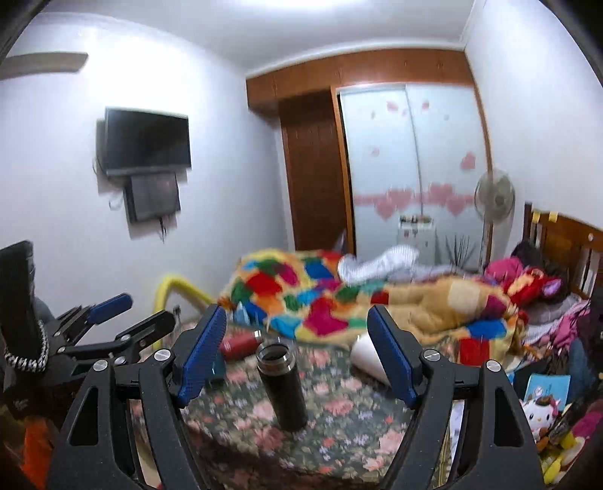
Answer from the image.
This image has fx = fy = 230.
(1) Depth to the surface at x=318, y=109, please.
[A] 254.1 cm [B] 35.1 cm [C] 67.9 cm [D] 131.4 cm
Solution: A
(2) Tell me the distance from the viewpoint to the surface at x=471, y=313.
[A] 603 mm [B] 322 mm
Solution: A
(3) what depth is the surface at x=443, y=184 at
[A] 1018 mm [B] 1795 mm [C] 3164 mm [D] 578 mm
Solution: B
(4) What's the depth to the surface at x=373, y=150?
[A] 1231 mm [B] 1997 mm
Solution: B
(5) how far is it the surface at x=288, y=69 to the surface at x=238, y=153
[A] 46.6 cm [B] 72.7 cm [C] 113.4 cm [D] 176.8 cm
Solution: C
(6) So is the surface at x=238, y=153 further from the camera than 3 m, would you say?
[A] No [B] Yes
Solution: A
